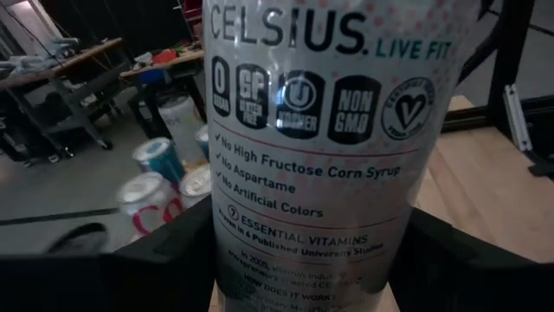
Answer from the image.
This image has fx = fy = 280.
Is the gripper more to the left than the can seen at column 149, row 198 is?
no
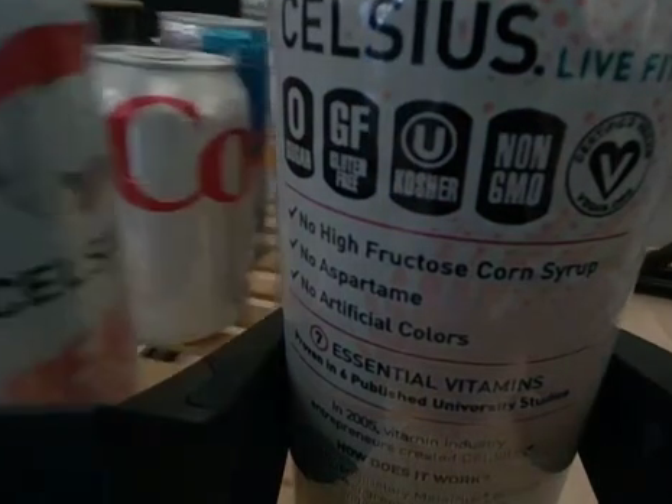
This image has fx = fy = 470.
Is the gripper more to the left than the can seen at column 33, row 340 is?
no
